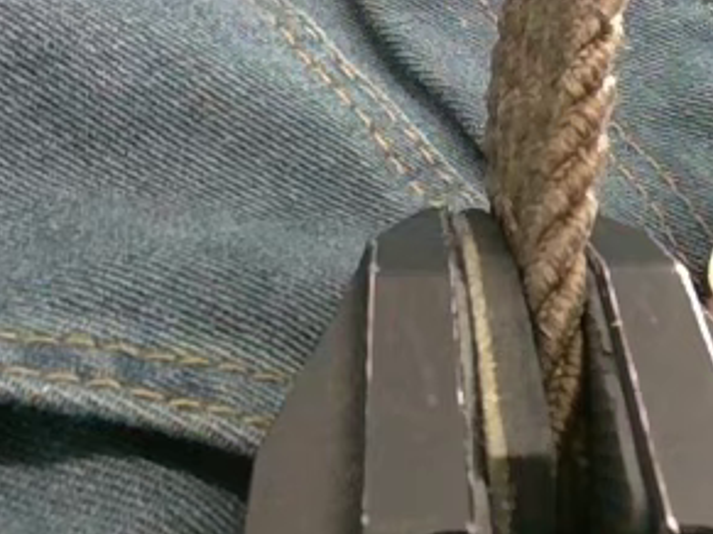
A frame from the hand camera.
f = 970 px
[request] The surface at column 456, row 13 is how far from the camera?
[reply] ~16.7 cm
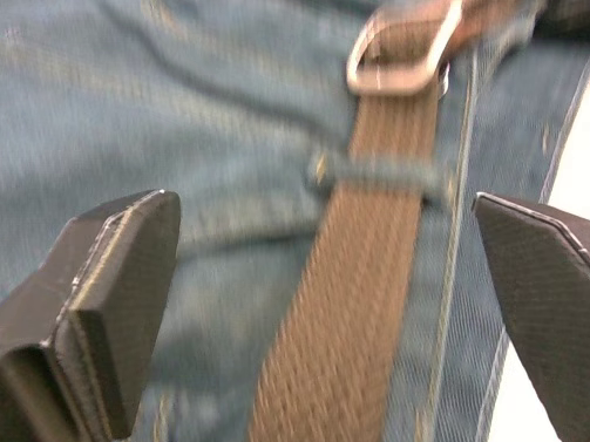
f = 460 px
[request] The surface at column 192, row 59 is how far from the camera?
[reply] ~22.0 cm
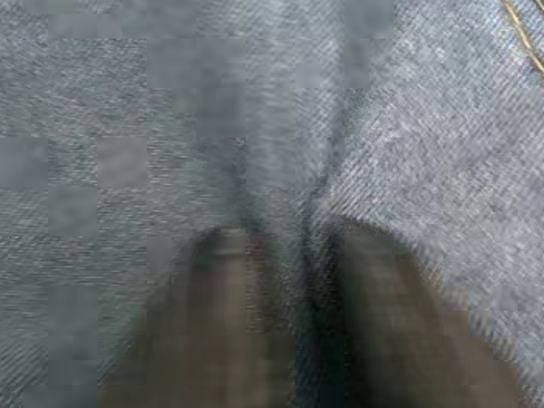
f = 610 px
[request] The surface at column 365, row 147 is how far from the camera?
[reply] ~10.1 cm
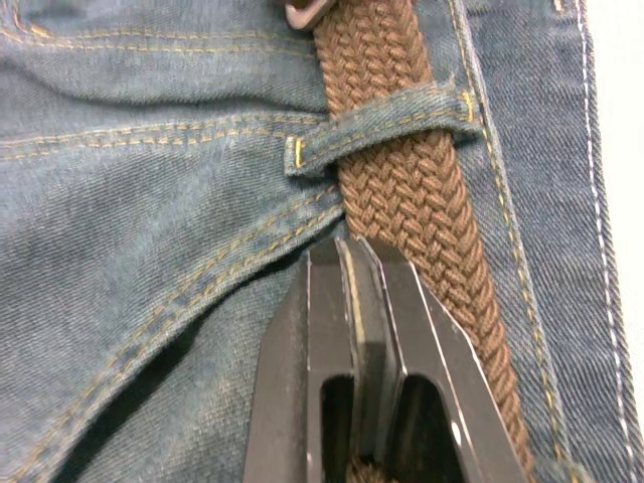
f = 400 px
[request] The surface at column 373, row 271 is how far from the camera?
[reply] ~7.5 cm
